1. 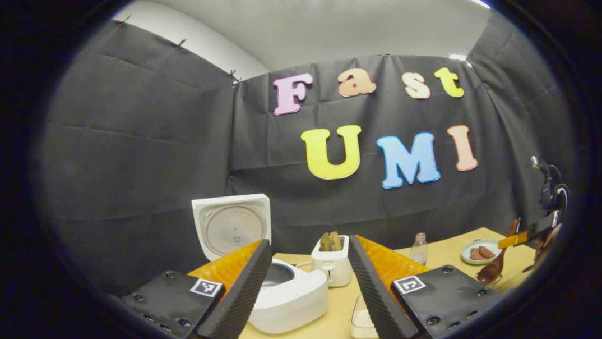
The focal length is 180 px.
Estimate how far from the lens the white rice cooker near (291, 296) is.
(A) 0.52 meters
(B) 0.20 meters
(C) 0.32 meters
(C)

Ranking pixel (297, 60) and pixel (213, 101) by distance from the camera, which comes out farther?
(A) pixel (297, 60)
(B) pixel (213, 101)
(A)

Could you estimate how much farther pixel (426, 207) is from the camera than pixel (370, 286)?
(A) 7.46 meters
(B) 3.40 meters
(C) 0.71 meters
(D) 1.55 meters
(C)

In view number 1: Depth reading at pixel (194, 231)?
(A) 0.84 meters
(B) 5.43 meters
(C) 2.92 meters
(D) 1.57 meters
(A)

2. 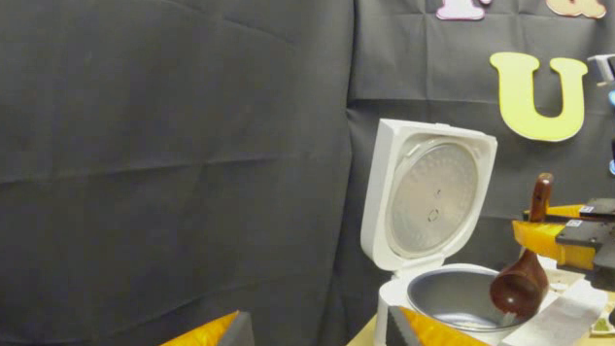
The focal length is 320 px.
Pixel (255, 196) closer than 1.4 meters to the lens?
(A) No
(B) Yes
(B)

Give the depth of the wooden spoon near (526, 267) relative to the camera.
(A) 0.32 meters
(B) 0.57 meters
(A)

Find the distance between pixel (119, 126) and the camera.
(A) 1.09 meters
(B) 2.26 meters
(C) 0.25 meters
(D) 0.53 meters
(D)

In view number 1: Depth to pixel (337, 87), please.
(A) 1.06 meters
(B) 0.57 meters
(A)

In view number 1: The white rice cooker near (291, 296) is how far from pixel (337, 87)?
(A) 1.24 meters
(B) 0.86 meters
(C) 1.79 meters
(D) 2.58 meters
(A)

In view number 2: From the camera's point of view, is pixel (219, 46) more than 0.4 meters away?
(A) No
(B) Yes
(B)

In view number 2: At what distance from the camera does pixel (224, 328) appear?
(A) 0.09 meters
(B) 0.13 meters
(B)

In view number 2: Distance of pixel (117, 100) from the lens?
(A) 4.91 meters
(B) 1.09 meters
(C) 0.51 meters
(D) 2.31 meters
(C)

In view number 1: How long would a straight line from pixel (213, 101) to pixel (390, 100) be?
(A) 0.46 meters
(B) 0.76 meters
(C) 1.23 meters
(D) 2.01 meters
(C)

